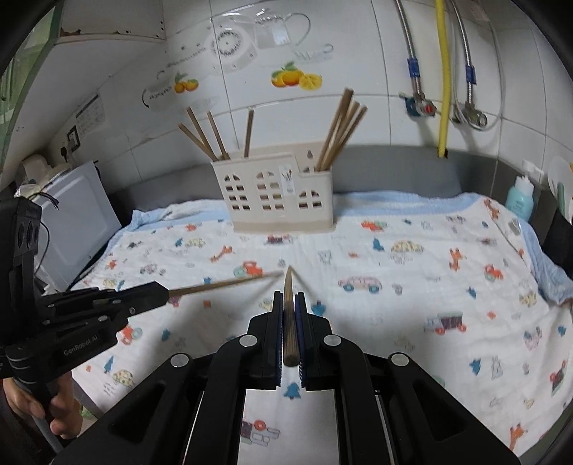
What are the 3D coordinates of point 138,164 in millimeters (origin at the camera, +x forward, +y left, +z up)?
(502, 425, 228)

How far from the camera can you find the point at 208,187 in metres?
0.49

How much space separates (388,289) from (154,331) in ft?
1.05

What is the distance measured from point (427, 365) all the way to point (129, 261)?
1.822ft

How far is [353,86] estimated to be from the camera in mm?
339

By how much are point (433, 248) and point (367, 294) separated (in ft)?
0.48

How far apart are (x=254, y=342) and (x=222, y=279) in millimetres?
257

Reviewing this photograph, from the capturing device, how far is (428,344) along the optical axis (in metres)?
0.18

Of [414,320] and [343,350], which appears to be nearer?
[343,350]

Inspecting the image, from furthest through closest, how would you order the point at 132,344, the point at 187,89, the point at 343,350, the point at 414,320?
1. the point at 187,89
2. the point at 132,344
3. the point at 414,320
4. the point at 343,350

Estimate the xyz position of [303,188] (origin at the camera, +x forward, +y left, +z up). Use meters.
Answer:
(0.332, -0.028, 0.084)

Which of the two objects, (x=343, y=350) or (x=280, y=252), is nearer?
(x=343, y=350)

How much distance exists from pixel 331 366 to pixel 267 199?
312mm

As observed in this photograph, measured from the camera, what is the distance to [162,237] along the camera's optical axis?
455 millimetres

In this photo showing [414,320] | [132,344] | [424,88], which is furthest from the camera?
[424,88]

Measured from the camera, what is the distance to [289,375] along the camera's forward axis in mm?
190

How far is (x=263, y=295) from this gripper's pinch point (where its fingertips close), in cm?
16.1

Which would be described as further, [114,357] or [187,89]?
[187,89]

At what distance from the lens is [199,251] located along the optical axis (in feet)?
1.27

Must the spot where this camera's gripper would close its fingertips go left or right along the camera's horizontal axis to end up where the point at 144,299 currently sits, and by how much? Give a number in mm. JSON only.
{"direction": "left", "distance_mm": 110}

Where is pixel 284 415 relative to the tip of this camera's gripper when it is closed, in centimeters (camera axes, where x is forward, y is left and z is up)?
(2.7, 0.2, -12.1)

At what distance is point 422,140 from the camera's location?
374mm

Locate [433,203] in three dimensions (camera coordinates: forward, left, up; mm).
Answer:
(396, -321, 86)

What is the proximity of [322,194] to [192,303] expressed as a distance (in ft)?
0.84

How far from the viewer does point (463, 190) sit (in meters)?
0.39

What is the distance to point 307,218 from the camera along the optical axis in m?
0.36

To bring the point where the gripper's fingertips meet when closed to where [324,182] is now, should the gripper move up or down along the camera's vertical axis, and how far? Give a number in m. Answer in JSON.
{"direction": "up", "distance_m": 0.129}
